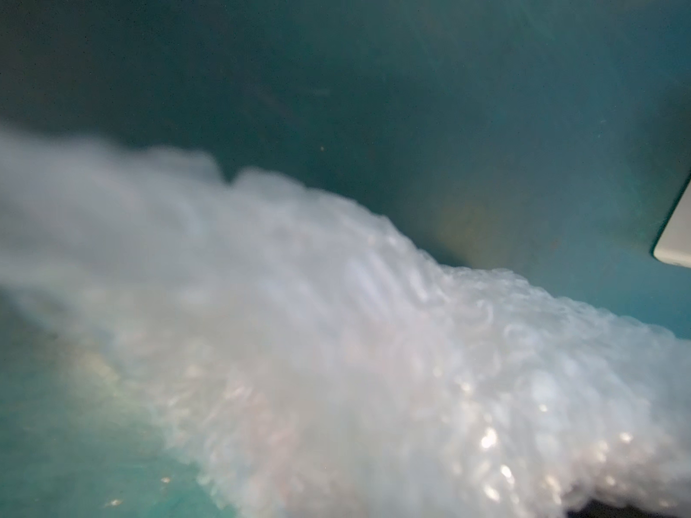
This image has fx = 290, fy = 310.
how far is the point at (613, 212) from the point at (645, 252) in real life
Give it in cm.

It's about 6.4 centimeters.

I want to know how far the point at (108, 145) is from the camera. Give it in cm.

The depth is 7.8 centimeters.

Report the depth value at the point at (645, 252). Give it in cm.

The point at (645, 252) sits about 18.2 centimeters away.

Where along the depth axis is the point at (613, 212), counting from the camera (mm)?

The depth is 152 millimeters.

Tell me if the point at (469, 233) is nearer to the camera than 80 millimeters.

no

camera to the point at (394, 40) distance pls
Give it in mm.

About 89 millimeters.

